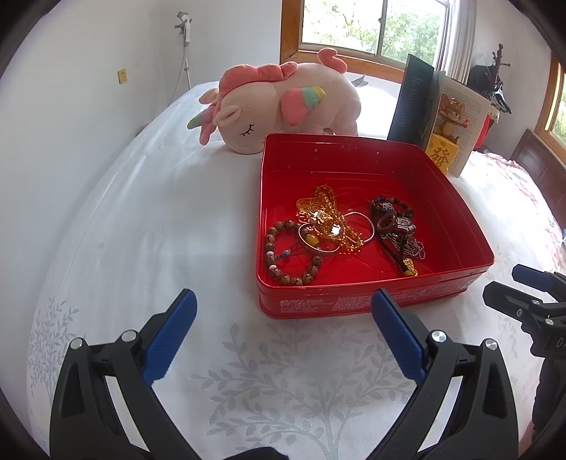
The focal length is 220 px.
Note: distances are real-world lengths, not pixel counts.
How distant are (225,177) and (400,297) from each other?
0.288 meters

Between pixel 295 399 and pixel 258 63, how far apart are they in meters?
1.844

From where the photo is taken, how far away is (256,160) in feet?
1.157

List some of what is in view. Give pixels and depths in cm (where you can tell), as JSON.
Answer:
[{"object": "pink plush unicorn", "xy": [279, 103], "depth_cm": 29.5}, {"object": "watch", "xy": [403, 223], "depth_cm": 24.1}, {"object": "window", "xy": [371, 25]}, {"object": "wall", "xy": [71, 105]}, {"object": "red tin box", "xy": [353, 304], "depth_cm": 16.7}, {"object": "wooden bead bracelet", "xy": [279, 270]}]

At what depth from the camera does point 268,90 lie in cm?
28.7

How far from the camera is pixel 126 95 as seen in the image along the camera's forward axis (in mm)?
870

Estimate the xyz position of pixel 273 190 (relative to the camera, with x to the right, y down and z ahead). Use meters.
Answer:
(-0.015, -0.059, 0.301)

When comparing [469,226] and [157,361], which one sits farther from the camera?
[469,226]

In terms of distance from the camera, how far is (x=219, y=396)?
0.141 meters

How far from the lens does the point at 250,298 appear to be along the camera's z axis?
0.665 feet

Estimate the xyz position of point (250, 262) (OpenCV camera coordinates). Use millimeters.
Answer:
(-36, 31, 229)

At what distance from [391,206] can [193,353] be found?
0.287 metres

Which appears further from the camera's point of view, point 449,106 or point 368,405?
point 449,106

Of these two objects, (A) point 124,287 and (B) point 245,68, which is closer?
(A) point 124,287

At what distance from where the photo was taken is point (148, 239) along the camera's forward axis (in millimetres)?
245

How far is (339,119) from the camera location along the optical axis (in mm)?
354

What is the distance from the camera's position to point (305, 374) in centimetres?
15.7

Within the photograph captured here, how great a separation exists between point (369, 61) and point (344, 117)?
1647mm
